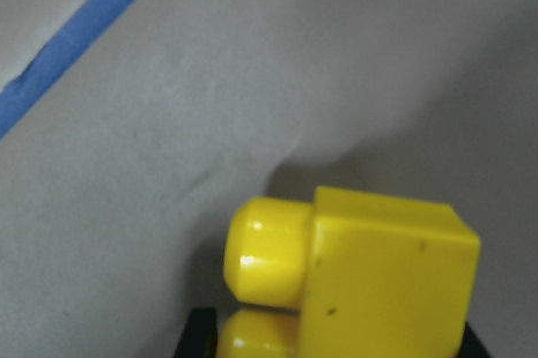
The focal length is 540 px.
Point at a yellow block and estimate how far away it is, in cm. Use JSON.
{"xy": [375, 269], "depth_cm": 12.1}
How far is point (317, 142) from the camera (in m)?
0.170
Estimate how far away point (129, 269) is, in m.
0.176
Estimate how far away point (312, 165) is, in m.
0.171
